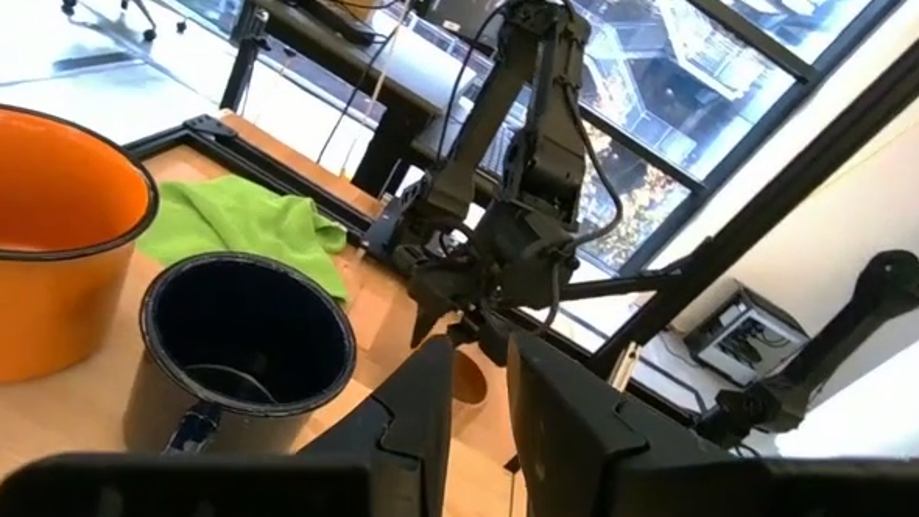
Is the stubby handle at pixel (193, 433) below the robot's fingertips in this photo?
Yes.
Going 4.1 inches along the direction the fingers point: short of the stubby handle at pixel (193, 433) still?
No.
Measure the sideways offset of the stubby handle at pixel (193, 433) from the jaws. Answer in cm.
10.7 to the left
